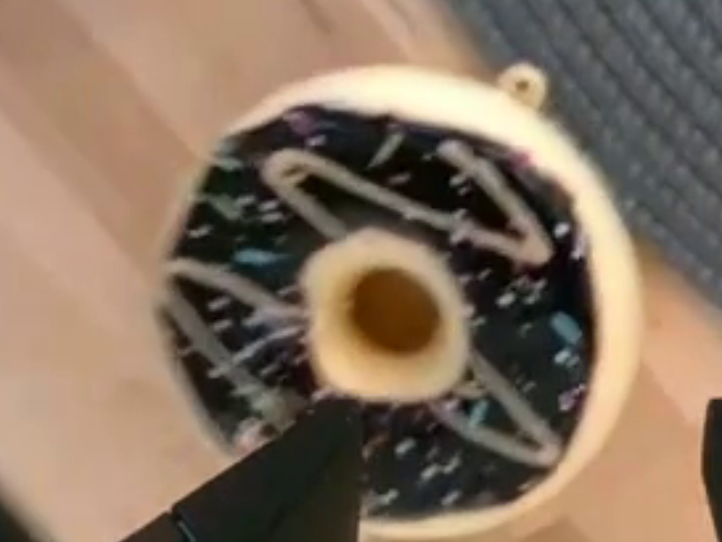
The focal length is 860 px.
[request] Which is at less depth: the spot at <46, 485> or the spot at <350, 1>?
[reply] The spot at <350, 1>
[request] Tell me: the spot at <681, 72> or the spot at <149, 141>, which is nearer the camera?
[reply] The spot at <681, 72>
[request] From where this photo was taken, how far away is the spot at <659, 366> in mm?
[reply] 153 mm
